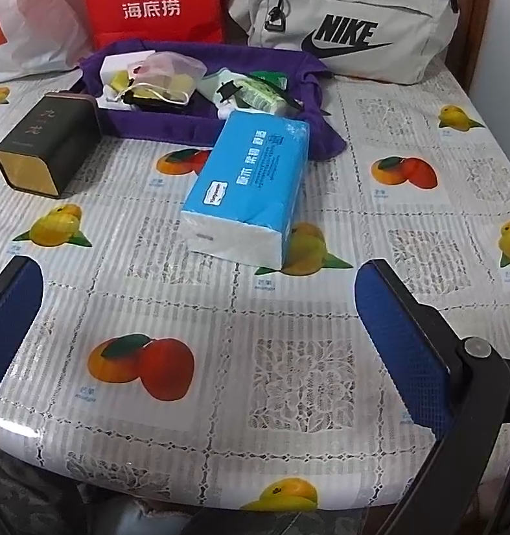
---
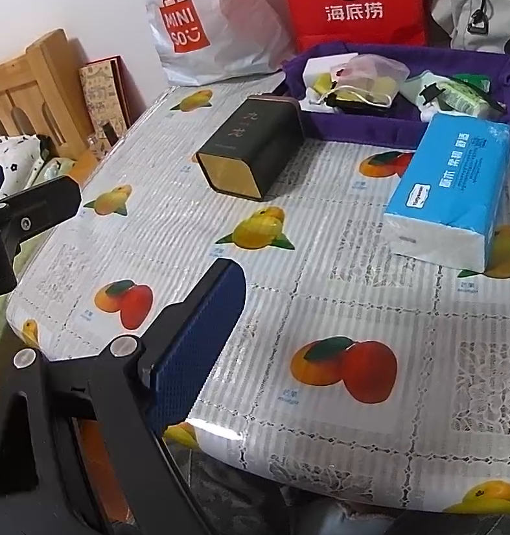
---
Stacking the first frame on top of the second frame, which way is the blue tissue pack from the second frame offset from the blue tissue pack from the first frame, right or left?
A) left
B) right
B
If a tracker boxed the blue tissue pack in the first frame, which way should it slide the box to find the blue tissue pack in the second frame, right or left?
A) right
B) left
A
